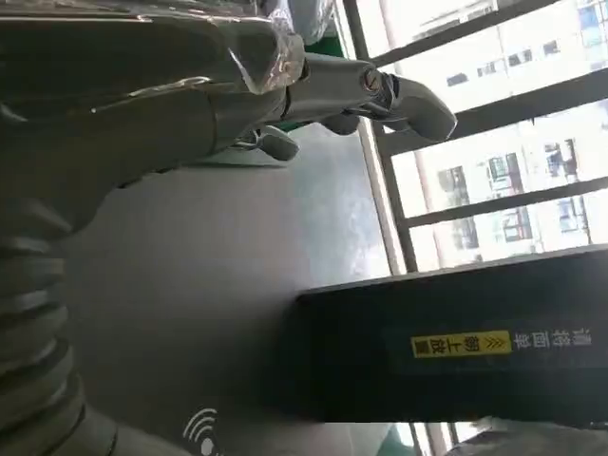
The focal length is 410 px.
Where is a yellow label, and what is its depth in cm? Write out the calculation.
Location: (469, 344)
Endpoints: (412, 348), (510, 341)
Size in the image = √((510 − 412)² + (348 − 341)²) = 98 px
Physical size ≈ 8.6 cm
Depth = focal length × physical size ÷ size in the image = 410 × 8.6 ÷ 98 = 36.0 cm
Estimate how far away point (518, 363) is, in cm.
33.6
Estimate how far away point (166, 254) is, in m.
0.274
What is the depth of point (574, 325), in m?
0.316
